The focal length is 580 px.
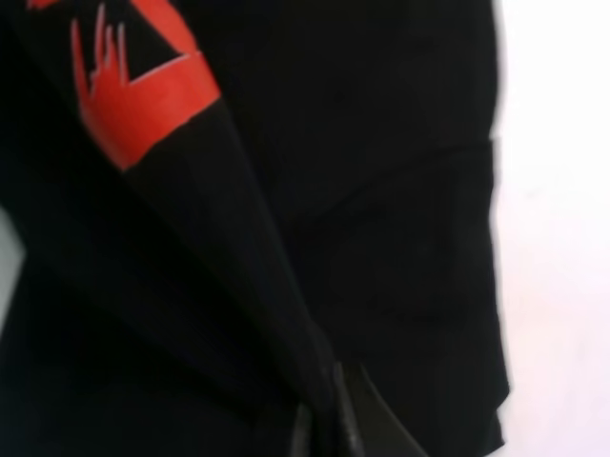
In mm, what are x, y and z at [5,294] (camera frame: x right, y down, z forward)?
(-103, 22, 200)

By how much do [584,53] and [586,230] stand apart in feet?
0.24

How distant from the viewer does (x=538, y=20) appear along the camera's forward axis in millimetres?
221

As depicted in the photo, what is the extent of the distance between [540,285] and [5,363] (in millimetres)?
212

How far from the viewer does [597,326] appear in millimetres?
263

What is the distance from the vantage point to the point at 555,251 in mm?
249

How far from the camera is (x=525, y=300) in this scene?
0.827ft

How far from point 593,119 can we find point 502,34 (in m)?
0.05

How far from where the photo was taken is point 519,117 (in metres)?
0.23

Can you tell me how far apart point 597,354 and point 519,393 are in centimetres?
4.0

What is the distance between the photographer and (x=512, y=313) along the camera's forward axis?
25.2 cm

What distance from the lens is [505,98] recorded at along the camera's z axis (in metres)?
0.23

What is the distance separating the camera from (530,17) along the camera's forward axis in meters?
0.22

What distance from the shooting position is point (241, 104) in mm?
197

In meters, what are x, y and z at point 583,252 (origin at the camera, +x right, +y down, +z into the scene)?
(0.119, 0.009, 0.252)

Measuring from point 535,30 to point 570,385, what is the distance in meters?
0.16

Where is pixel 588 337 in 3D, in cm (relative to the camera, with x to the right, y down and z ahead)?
(12.7, 4.8, 26.4)
